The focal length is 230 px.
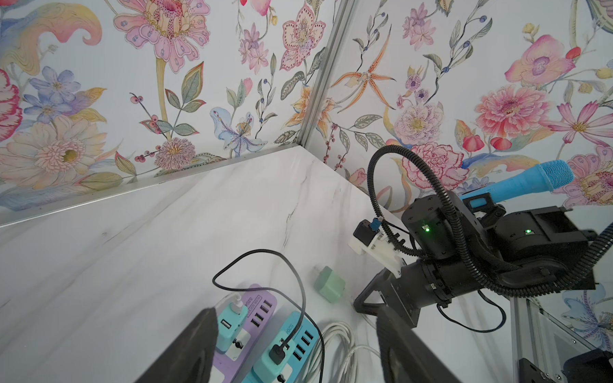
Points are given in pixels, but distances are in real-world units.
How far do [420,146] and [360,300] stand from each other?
46.2 centimetres

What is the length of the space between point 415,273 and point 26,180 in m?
0.603

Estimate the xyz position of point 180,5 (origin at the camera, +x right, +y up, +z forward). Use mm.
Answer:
(-212, 291, 376)

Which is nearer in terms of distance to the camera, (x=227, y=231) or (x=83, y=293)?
(x=83, y=293)

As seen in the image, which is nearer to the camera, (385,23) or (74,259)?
(74,259)

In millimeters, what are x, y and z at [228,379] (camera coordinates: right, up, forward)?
(-88, -196, 254)

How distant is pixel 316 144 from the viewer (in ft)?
2.858

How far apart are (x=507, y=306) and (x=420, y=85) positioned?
1.790ft

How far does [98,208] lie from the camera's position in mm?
386

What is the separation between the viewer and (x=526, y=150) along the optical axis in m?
0.533

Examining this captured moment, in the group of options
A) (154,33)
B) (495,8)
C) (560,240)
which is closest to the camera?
(560,240)

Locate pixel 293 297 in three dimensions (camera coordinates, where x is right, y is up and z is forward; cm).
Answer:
(-2.3, -16.7, 38.7)

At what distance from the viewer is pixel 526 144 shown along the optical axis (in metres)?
0.530

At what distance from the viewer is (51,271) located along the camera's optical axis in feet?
0.966

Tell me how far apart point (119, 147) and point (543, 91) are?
853 mm

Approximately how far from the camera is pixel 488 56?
1.733 ft

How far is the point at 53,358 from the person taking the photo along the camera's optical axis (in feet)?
0.782

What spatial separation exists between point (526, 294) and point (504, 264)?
3.2cm

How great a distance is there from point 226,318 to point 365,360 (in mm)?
227

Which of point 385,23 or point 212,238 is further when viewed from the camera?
point 385,23

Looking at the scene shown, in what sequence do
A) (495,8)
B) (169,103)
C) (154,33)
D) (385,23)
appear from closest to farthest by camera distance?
(154,33) → (169,103) → (495,8) → (385,23)

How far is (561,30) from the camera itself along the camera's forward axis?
1.506 feet

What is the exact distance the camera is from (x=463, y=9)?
53.3 cm
